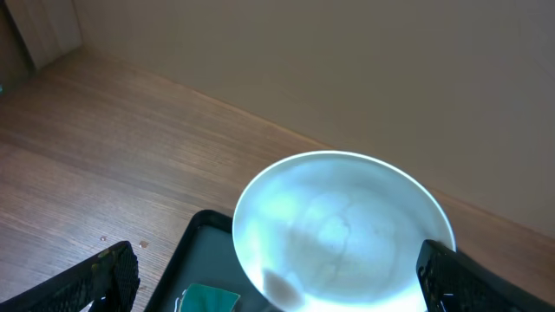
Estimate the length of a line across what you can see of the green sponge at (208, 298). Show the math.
Actual span ≈ 7.0 cm
Edges: (182, 298), (238, 298)
Span in the image = 238 - 182 = 56 px
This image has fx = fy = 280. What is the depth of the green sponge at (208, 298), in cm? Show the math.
Depth = focal length * actual span / span in the image = 280 * 7.0 / 56 = 35.0 cm
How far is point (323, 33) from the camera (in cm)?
46.6
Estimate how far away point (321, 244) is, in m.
0.261
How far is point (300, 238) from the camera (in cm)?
26.7
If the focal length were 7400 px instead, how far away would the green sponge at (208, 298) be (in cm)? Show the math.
Depth = focal length * actual span / span in the image = 7400 * 7.0 / 56 = 925.0 cm
